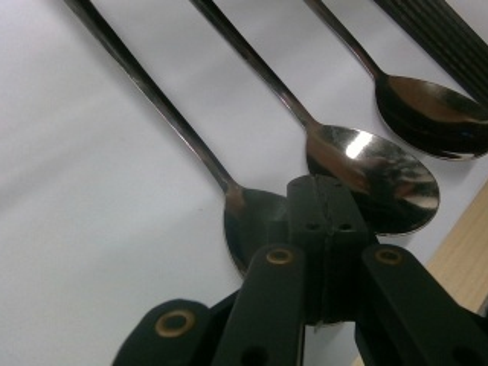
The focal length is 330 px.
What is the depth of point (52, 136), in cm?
10.5
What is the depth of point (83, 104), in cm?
11.0
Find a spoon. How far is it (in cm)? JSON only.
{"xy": [391, 182], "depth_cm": 10.3}
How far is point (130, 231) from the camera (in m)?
0.102
